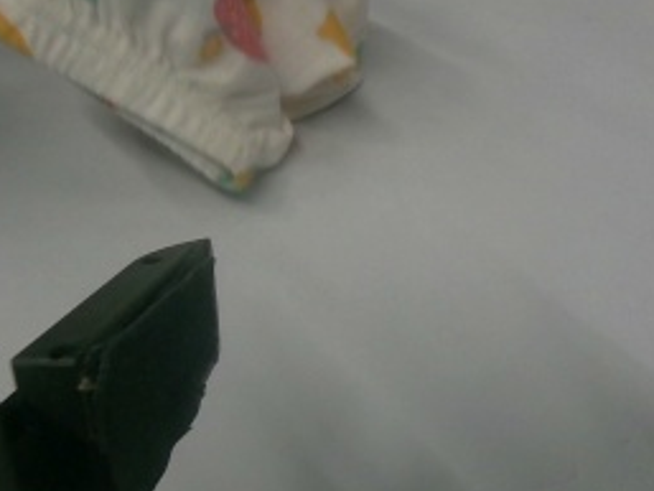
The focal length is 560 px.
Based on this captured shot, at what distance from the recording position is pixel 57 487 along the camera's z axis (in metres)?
0.07

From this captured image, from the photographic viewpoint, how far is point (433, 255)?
0.611 ft

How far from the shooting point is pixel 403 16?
28.7cm

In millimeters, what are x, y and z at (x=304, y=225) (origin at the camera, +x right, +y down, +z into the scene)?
(-7, -7, 199)

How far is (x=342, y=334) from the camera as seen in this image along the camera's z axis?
6.70 inches

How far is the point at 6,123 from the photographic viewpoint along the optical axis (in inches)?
9.83

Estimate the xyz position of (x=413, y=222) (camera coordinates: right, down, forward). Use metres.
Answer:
(0.032, -0.008, 0.196)

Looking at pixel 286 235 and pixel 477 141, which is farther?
pixel 477 141

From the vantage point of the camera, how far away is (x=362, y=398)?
0.16m

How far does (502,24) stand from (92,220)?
8.46 inches

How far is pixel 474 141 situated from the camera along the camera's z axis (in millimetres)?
222

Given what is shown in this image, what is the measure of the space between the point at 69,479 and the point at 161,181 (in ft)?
0.54

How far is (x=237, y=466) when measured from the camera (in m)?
0.15

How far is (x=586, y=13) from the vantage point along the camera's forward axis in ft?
0.92

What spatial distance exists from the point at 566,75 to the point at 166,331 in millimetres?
234

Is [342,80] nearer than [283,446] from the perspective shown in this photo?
No

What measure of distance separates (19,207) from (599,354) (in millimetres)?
208

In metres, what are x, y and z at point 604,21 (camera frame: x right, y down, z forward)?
(0.146, -0.118, 0.274)

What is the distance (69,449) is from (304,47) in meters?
0.17

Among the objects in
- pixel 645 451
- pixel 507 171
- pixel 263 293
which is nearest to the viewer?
pixel 645 451

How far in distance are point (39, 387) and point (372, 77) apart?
21.8 centimetres

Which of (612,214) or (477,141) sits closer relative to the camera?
(612,214)

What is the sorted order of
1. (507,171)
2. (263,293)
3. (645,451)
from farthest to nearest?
(507,171), (263,293), (645,451)
